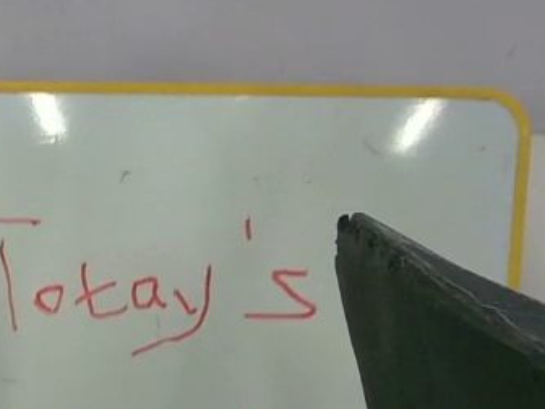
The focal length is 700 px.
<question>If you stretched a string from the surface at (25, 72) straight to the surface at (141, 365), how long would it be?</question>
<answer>17.4 in.</answer>
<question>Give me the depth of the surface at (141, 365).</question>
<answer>15.5 in.</answer>
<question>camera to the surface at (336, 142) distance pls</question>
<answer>14.5 in.</answer>
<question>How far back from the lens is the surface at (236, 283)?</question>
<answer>15.1 in.</answer>
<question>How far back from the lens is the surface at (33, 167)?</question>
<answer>14.6 in.</answer>
